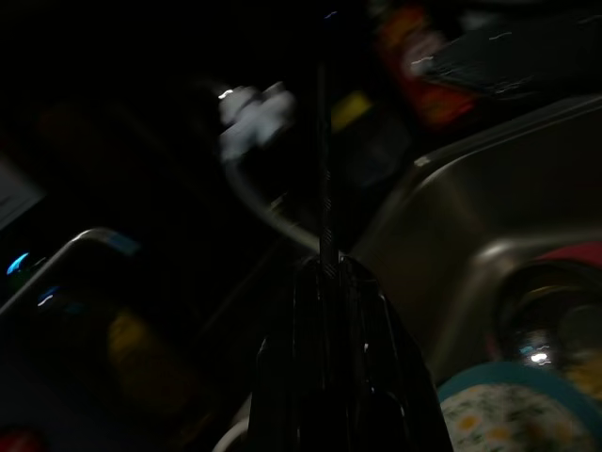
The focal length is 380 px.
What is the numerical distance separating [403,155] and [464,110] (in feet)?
0.41

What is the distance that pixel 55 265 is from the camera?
0.28m

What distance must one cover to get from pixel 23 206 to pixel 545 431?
61.1 cm

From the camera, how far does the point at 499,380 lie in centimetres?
42.2

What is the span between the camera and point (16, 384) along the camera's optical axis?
269 mm

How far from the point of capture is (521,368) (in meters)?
0.41

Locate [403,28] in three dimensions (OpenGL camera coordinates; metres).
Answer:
(0.172, 0.322, -0.606)

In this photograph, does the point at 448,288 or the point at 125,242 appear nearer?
the point at 125,242

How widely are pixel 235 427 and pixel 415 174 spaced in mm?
477

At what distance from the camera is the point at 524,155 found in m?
0.54

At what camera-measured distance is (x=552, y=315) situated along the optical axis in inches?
15.57

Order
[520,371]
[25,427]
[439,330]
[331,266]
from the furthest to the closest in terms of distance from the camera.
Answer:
[439,330], [520,371], [25,427], [331,266]

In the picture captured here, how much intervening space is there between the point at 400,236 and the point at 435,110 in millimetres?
233

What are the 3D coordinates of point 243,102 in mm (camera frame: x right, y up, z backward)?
(-56, 127, -382)

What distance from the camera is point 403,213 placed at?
0.60m

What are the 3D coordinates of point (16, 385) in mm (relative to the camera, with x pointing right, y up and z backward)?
(-200, -112, -268)

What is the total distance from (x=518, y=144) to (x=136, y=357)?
580 millimetres

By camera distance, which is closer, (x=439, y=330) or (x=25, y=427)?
(x=25, y=427)

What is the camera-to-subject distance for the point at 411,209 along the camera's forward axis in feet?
1.99

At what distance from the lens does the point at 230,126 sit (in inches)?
14.84

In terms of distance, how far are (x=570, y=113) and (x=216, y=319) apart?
0.55 meters

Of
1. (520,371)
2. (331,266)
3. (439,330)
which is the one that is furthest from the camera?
(439,330)

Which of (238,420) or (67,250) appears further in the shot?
(238,420)
